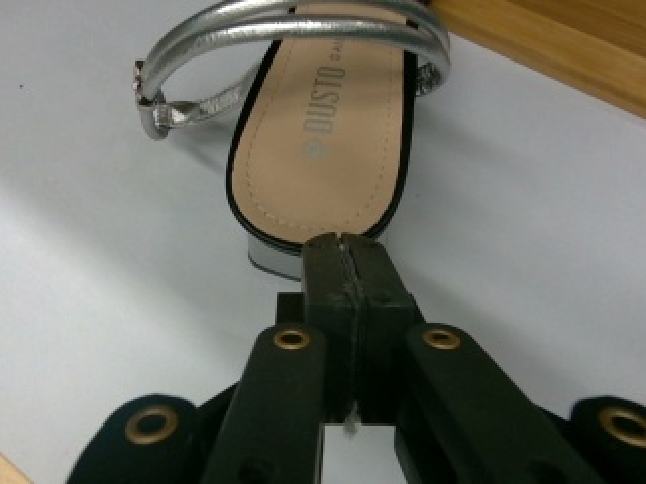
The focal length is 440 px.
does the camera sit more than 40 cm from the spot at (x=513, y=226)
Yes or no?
no
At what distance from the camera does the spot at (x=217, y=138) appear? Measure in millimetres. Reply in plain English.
The range from the camera to the spot at (x=217, y=138) is 188 mm.
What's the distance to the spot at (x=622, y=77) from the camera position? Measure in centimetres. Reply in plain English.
In camera coordinates, the spot at (x=622, y=77) has a depth of 19.0 cm.
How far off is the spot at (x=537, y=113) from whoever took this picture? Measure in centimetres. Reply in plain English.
From the lens, the spot at (x=537, y=113) is about 19.4 cm away.
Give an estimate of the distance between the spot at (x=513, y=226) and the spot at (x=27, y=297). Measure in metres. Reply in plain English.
The distance of the spot at (x=513, y=226) from the spot at (x=27, y=297) is about 0.191 m.
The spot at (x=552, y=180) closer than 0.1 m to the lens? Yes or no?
no
